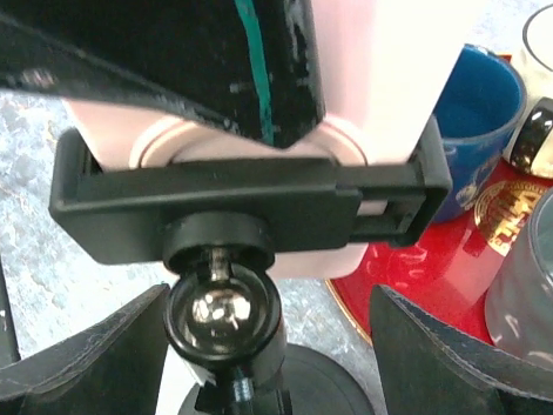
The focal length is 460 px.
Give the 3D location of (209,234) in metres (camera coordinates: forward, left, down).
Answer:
(0.101, 0.015, 0.006)

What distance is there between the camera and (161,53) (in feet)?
0.225

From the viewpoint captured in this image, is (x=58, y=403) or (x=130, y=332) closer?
(x=58, y=403)

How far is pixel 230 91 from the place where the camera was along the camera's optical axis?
7.7 cm

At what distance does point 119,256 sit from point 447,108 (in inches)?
10.63

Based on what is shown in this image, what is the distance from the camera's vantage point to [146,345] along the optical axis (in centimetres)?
11.8

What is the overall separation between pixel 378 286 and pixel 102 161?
0.089 m

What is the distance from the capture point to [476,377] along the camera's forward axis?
75mm

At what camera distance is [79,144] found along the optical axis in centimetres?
10.6

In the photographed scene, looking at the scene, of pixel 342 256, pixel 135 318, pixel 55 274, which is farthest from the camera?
pixel 55 274

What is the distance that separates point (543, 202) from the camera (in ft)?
0.705

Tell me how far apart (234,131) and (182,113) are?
1.0 cm

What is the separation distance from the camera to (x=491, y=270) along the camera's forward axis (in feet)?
0.954

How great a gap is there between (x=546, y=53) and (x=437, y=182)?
0.236 meters

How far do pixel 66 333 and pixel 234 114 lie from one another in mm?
264

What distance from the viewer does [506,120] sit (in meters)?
0.270

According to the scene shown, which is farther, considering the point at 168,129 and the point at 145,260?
the point at 145,260

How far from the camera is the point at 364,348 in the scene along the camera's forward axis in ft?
0.887

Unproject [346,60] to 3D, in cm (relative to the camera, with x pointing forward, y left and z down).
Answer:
(8.1, -1.2, -2.5)

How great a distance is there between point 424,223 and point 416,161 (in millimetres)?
21

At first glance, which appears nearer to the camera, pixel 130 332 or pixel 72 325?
pixel 130 332

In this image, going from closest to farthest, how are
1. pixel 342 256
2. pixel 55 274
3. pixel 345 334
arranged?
pixel 342 256
pixel 345 334
pixel 55 274

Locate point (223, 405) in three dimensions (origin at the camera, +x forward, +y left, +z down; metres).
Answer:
(0.100, 0.012, 0.044)
